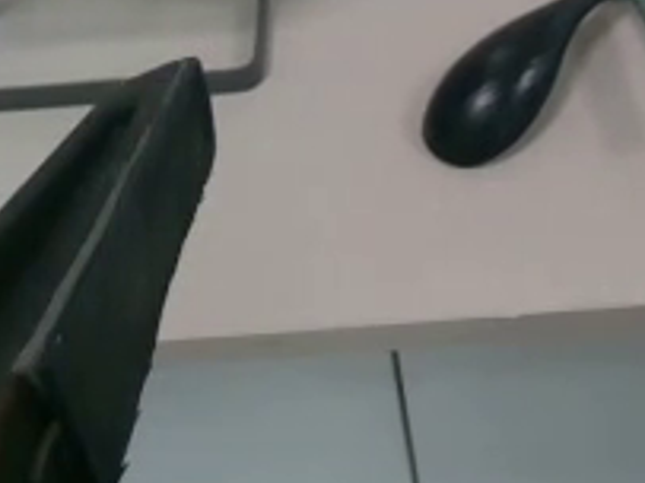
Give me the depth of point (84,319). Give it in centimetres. 9.7
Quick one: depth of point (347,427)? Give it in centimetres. 43.7
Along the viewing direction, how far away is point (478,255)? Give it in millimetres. 344
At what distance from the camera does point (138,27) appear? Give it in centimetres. 42.5
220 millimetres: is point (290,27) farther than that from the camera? Yes
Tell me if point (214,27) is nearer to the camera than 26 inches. Yes
